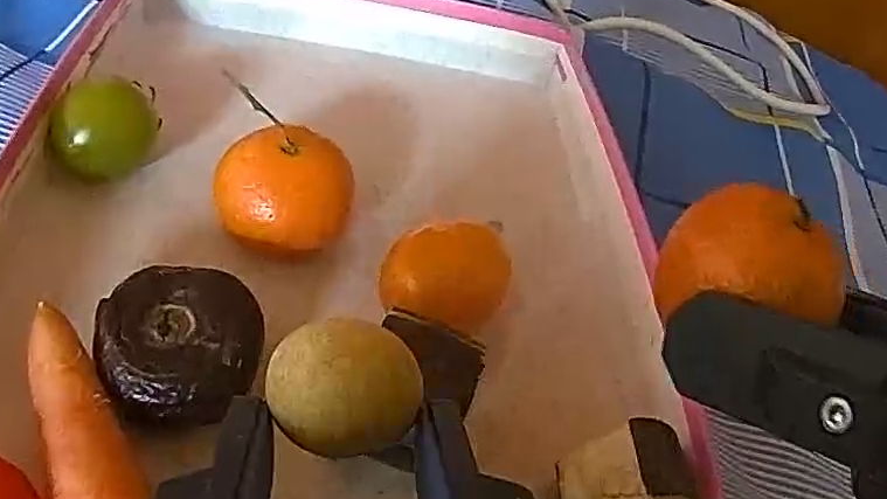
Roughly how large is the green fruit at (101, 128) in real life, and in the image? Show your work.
Physical size ~ 3.3 cm
Opposite edges: (80, 178), (123, 78)
Size in the image = sqrt((123 - 80)**2 + (178 - 78)**2) = 109 px
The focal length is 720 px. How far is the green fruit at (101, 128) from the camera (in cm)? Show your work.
Distance from the camera = focal length * physical size / size in the image = 720 * 3.3 / 109 = 21.8 cm
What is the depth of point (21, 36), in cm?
27.5
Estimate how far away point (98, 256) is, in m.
0.20
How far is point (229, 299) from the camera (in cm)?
16.8
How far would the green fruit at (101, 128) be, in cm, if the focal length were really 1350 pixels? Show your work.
Distance from the camera = focal length * physical size / size in the image = 1350 * 3.3 / 109 = 40.9 cm
